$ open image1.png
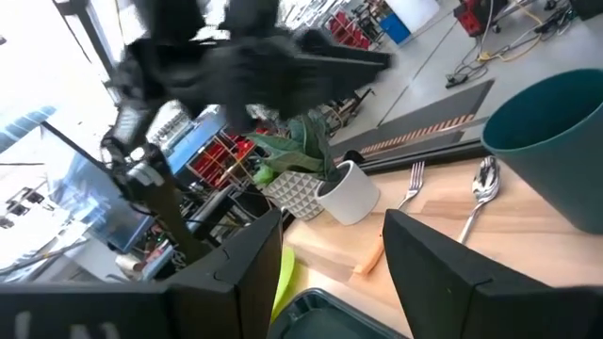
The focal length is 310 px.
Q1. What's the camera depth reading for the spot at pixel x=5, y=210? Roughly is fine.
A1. 140 inches

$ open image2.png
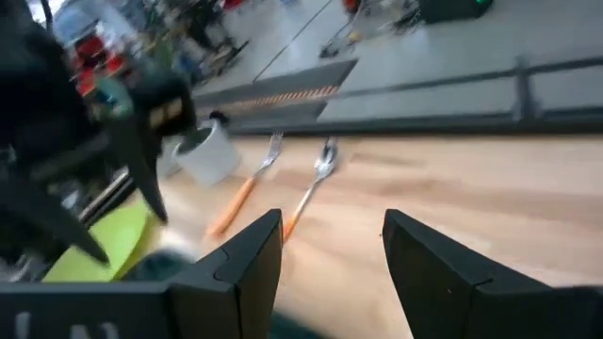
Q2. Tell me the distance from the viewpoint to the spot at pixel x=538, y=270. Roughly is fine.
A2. 9 inches

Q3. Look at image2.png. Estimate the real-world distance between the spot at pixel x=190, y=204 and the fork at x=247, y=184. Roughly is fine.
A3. 5 inches

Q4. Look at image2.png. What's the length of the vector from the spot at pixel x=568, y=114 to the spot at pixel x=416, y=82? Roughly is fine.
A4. 78 inches

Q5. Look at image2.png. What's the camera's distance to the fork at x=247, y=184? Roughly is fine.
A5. 19 inches

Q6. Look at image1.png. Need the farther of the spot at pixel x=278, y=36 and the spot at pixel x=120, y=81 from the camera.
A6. the spot at pixel x=120, y=81

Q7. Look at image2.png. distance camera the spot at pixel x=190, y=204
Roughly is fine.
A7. 21 inches

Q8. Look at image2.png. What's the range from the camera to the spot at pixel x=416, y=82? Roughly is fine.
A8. 83 inches

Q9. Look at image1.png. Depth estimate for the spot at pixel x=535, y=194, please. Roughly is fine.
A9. 12 inches

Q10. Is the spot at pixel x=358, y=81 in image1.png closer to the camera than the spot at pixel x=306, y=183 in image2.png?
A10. yes

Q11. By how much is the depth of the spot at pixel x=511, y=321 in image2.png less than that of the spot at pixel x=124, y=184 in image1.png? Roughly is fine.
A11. 17 inches

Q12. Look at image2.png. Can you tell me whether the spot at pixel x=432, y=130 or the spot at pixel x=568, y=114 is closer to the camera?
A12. the spot at pixel x=568, y=114

